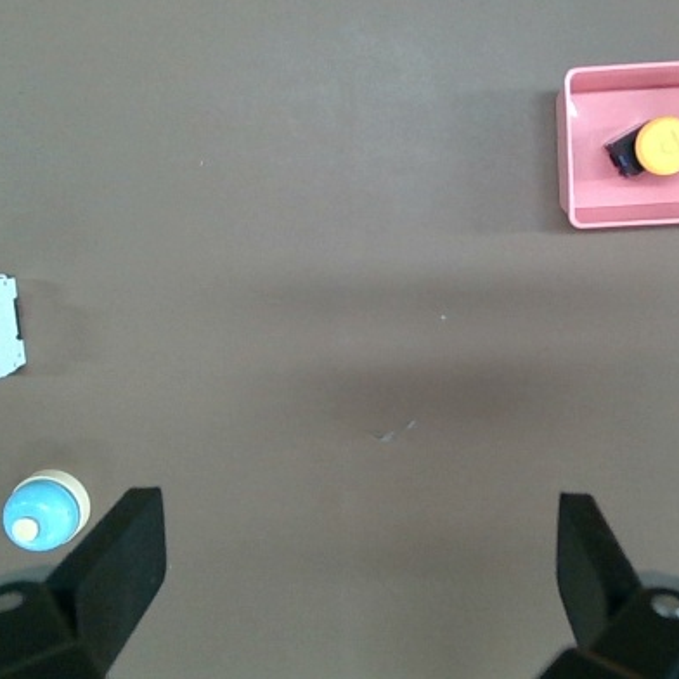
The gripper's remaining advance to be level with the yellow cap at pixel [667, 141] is 0.29m.
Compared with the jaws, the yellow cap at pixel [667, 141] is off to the right.
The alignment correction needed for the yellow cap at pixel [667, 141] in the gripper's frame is 0.18m to the right and 0.11m up.
